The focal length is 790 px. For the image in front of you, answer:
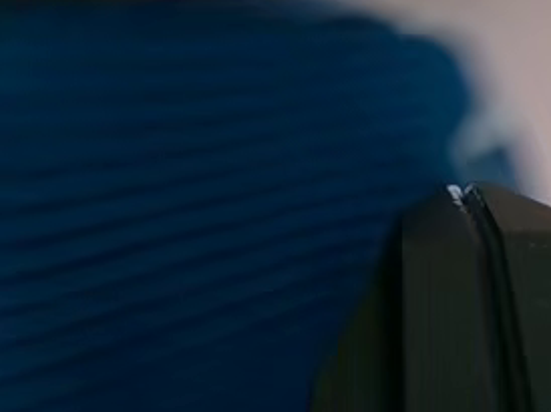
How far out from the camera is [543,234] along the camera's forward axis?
0.239 ft

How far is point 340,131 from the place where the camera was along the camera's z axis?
0.108 meters

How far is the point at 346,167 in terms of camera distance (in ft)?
0.355

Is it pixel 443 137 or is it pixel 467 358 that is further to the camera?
pixel 443 137

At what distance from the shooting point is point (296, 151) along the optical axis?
4.19 inches

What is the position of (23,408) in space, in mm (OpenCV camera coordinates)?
(-27, 22, 95)

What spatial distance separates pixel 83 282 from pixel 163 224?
0.44 inches

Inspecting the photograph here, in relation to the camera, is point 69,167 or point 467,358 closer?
point 467,358

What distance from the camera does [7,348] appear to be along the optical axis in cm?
9.4

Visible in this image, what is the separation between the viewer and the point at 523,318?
64 mm

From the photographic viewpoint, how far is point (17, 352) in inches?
3.72

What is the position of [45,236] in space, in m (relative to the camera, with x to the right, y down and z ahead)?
(-0.026, 0.003, 0.095)

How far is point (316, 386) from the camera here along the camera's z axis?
0.066 meters

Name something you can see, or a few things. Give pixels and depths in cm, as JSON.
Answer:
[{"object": "socks", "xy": [99, 250], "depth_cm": 9.7}]

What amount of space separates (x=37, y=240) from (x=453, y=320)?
2.01 inches
